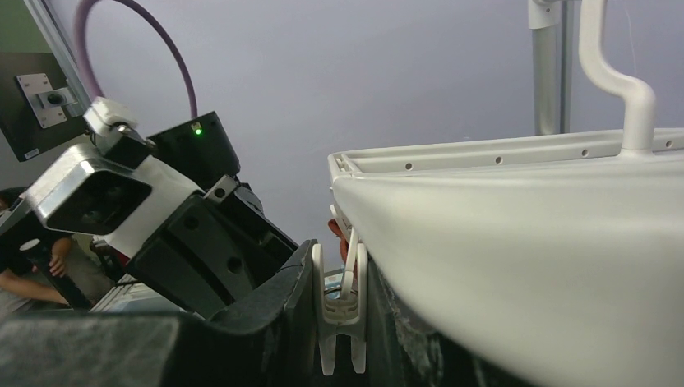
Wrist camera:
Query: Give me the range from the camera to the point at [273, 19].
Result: approximately 29.5 in
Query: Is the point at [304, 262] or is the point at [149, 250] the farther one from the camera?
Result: the point at [149, 250]
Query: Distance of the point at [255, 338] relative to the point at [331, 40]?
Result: approximately 31.3 in
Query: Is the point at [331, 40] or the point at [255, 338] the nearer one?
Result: the point at [255, 338]
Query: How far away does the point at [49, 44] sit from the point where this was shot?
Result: approximately 31.9 in
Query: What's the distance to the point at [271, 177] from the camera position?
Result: approximately 35.4 in
